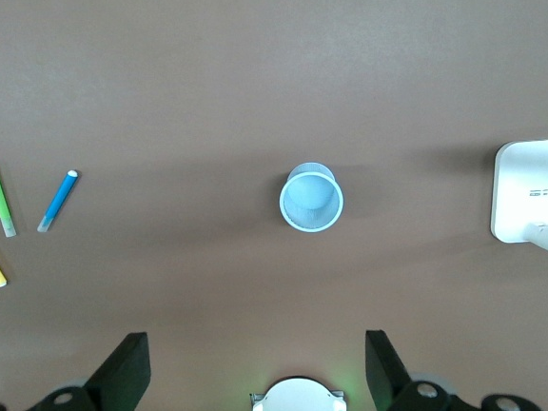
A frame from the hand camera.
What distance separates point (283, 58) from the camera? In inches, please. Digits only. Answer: 22.2
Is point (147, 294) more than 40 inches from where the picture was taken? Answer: nope
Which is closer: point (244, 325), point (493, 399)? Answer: point (493, 399)
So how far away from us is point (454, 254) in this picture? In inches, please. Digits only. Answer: 25.0
